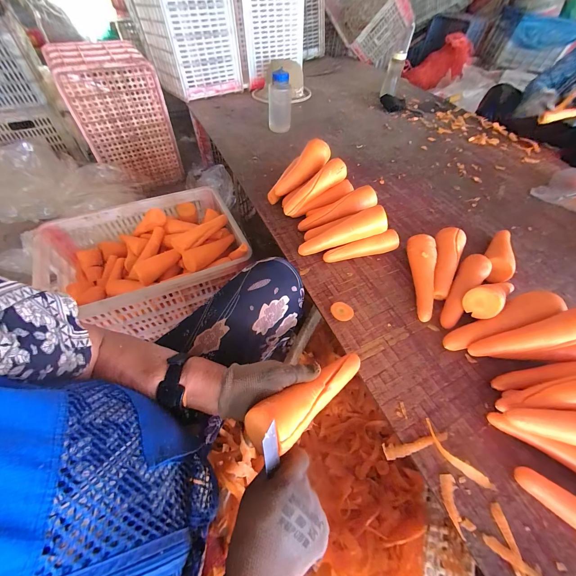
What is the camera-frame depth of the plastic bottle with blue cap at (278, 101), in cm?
91.7
